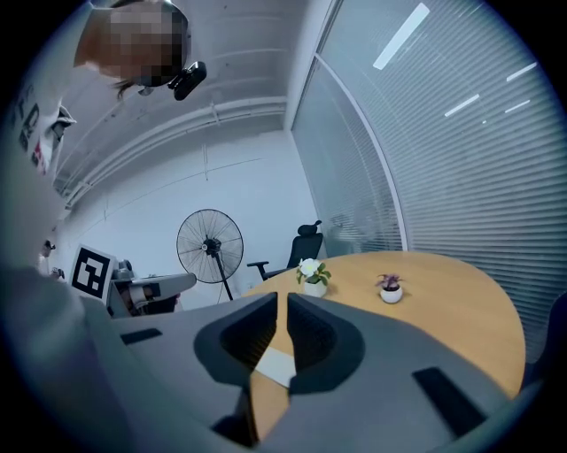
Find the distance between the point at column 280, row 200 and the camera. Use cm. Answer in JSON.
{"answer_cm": 179.7}
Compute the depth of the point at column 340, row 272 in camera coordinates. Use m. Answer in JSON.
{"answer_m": 0.626}
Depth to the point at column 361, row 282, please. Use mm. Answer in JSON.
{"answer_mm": 466}
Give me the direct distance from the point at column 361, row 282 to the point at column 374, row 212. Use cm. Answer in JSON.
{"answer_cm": 54.9}
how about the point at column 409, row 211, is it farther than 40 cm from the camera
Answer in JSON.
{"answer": true}
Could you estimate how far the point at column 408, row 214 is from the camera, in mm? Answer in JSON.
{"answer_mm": 556}
